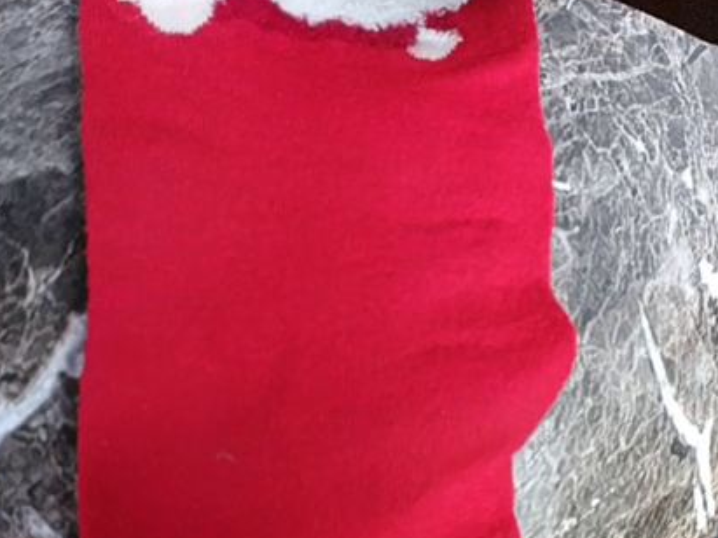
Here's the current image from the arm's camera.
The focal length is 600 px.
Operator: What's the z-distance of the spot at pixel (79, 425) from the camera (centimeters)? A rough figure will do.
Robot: The spot at pixel (79, 425) sits about 8cm away.
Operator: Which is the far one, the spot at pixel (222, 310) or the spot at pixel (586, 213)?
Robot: The spot at pixel (586, 213), I'd say.
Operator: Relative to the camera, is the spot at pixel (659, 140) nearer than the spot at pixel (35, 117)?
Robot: Nope
